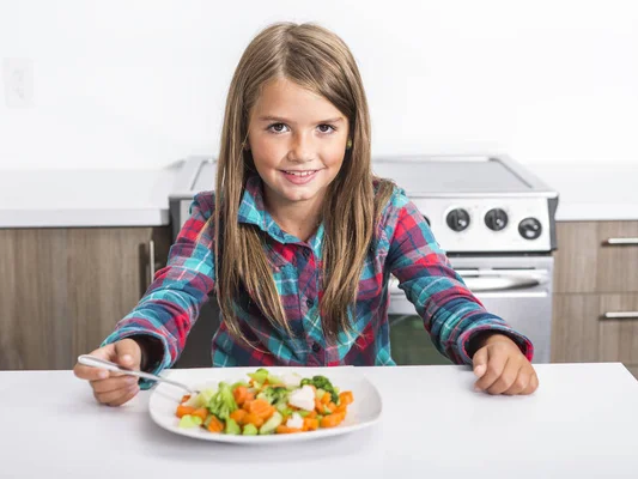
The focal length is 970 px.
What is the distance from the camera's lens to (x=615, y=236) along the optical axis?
2.27 meters

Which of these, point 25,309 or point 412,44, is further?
point 412,44

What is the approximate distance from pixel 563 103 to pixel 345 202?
54.6 inches

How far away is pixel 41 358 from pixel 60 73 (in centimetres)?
82

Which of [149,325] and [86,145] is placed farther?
[86,145]

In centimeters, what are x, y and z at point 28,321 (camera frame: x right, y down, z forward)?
(-68, 19, 227)

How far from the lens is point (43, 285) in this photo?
2.25m

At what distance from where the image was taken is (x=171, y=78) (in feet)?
8.76

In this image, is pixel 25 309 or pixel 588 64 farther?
pixel 588 64

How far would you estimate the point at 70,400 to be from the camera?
114cm

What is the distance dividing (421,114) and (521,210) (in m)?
0.60

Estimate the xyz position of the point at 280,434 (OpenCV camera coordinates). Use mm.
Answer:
(-39, 199, 996)

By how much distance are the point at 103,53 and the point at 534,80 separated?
1190 millimetres

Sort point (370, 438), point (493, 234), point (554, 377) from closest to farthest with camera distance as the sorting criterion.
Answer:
point (370, 438)
point (554, 377)
point (493, 234)

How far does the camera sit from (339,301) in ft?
4.97

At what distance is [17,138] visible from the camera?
2.69m

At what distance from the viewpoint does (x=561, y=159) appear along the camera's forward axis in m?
2.76

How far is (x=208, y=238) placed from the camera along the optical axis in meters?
1.51

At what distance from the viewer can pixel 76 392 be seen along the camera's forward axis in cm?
117

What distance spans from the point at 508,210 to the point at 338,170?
33.5 inches

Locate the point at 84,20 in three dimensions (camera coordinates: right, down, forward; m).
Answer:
(-0.63, -0.59, 2.62)

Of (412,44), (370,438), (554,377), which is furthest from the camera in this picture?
(412,44)

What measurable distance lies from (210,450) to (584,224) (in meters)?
1.48
